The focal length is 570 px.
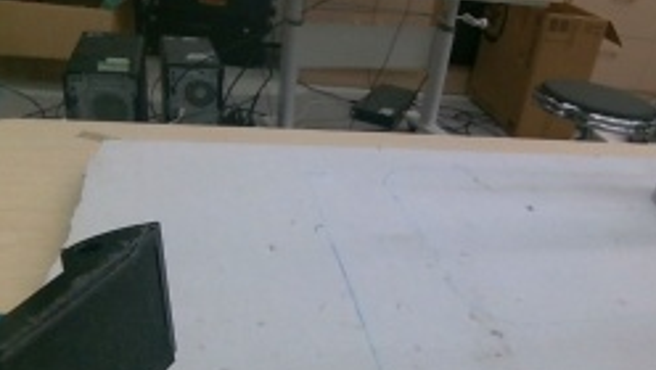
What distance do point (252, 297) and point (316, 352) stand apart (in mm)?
45

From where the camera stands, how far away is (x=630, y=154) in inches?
19.17

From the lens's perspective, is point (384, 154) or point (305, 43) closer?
point (384, 154)

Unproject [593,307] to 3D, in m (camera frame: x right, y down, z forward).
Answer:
(0.134, 0.062, 0.275)

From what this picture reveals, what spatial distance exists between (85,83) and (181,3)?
1.319 metres

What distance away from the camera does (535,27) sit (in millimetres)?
2214

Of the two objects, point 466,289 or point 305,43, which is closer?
point 466,289

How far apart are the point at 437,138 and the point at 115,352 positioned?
47.2 cm

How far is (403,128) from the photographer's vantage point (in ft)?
7.592

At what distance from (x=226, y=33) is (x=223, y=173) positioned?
2445mm

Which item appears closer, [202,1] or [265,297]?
[265,297]

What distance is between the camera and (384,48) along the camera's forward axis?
2045 millimetres

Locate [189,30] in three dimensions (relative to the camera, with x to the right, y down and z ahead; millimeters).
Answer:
(-612, -690, 2668)

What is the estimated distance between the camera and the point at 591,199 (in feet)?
1.294

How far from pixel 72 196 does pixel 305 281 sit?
171 mm

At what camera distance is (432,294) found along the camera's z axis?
0.274 meters

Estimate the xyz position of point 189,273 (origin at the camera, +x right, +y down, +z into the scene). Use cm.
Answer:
(-6.3, 4.1, 27.0)

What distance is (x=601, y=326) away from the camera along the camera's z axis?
262 mm

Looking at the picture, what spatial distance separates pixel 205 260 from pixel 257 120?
1867 millimetres

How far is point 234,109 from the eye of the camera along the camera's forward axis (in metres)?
2.149

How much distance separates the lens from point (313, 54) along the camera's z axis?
1.969m

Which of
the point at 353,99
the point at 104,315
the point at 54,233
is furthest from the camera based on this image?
the point at 353,99

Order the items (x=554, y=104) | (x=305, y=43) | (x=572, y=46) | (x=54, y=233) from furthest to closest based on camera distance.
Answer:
(x=572, y=46), (x=305, y=43), (x=554, y=104), (x=54, y=233)
